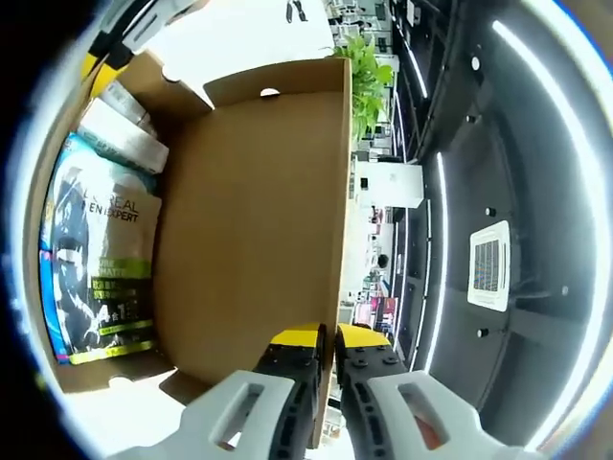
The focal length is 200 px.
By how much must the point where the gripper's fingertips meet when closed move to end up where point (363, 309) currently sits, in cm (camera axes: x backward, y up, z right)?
(-324.3, -127.5, 73.7)

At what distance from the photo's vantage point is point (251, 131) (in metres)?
0.17

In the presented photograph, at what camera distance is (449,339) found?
2570 mm

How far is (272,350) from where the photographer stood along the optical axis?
78 millimetres

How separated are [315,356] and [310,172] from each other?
0.13 metres

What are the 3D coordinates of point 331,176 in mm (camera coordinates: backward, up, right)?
(-153, 45, 8)

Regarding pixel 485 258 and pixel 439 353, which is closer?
pixel 485 258

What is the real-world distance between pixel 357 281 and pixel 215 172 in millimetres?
999

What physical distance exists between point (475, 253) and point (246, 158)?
2.99 metres

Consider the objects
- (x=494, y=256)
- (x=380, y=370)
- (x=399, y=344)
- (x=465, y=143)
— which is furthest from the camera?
(x=399, y=344)

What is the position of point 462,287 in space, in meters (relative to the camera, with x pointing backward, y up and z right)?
(-2.571, -0.842, 2.242)

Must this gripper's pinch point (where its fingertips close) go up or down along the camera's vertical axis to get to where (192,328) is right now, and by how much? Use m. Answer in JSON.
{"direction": "down", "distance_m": 0.039}

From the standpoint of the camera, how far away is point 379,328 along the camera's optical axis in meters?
3.12

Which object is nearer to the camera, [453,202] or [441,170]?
[453,202]

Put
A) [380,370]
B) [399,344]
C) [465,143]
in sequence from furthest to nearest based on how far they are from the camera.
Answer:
[399,344], [465,143], [380,370]

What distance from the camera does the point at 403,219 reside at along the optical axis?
5457 millimetres

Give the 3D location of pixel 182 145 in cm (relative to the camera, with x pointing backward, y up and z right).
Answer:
(-17.8, 10.4, -16.2)

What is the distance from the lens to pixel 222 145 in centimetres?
17.2

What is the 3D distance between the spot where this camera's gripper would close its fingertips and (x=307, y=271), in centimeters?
4.0

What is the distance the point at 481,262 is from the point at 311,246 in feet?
9.28

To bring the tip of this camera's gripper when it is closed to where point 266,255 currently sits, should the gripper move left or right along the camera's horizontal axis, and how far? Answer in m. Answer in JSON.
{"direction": "left", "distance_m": 0.054}

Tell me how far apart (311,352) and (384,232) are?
5857 mm

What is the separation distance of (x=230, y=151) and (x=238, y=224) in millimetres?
75

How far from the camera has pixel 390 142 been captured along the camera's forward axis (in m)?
5.70

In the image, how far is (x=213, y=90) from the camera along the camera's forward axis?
15.9 centimetres

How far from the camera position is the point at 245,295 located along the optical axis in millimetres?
153

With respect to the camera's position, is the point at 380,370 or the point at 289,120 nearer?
the point at 380,370
